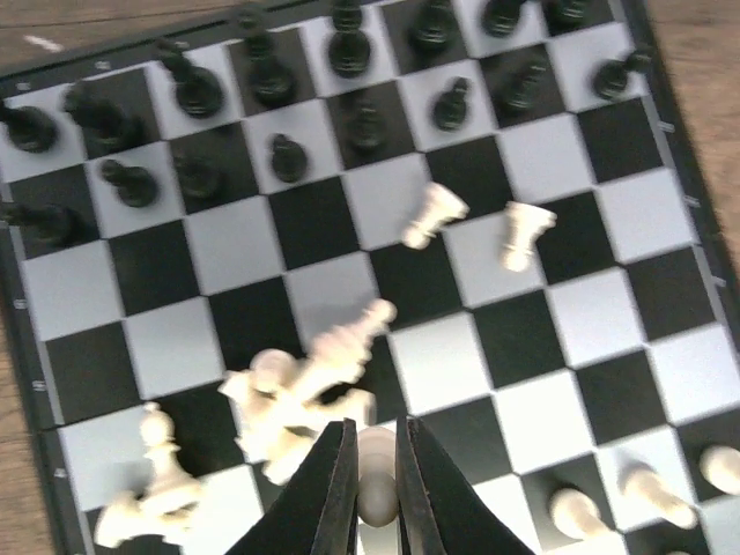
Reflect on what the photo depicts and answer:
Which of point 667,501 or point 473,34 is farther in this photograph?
point 473,34

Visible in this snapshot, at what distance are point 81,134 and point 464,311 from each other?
16.4 centimetres

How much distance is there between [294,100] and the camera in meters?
0.178

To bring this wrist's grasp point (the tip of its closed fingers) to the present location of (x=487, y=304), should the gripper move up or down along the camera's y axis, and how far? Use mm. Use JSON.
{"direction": "up", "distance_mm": 26}

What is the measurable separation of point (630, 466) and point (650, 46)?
0.168 m

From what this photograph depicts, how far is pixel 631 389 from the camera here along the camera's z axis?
0.567 feet

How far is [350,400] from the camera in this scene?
154 millimetres

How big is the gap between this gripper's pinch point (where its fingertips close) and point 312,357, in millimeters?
65

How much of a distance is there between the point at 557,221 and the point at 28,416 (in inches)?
8.47

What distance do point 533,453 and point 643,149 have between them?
12.8cm

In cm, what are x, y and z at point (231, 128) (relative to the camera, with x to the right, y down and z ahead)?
(-5.6, -6.0, 17.7)

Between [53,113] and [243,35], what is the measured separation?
0.091 metres

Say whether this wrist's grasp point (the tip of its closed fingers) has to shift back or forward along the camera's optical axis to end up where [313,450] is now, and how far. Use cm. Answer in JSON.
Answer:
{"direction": "back", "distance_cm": 1.8}

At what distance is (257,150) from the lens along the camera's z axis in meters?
0.176

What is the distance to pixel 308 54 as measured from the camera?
7.07 inches

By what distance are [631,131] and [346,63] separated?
0.385 ft

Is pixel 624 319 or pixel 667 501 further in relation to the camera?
pixel 624 319

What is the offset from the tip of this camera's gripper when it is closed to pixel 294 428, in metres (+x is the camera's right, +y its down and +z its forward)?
(-0.029, 0.017, 0.064)

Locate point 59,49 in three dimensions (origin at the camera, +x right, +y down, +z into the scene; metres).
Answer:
(-0.137, -0.101, 0.195)

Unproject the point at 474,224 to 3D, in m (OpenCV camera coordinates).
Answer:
(0.039, -0.022, 0.176)

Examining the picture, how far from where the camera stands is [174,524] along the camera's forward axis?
0.157 m

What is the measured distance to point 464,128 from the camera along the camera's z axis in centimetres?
17.9

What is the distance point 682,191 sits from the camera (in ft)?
0.591

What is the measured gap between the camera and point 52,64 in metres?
0.177
